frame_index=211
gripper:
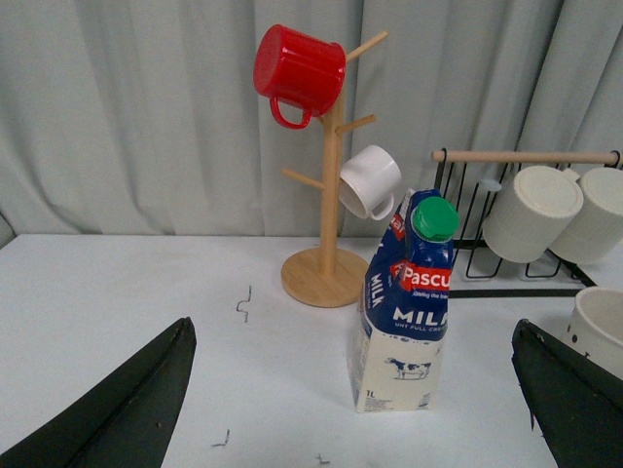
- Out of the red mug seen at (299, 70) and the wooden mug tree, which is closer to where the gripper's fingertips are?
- The red mug
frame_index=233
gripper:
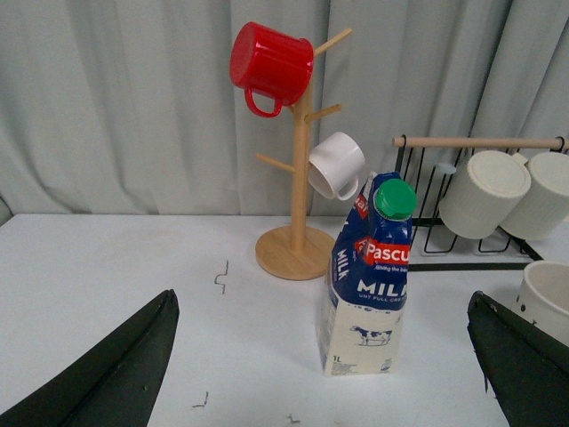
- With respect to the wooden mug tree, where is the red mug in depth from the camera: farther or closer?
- Closer
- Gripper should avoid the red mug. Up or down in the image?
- Down
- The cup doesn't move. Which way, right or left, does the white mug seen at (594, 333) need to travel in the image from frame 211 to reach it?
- Left
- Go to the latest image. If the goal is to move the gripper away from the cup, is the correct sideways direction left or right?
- Left
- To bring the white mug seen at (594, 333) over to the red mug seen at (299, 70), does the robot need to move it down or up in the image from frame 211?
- Up
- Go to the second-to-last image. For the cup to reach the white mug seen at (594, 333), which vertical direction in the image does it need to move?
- Down
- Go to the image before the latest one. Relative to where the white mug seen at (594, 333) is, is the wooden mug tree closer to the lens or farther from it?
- Farther
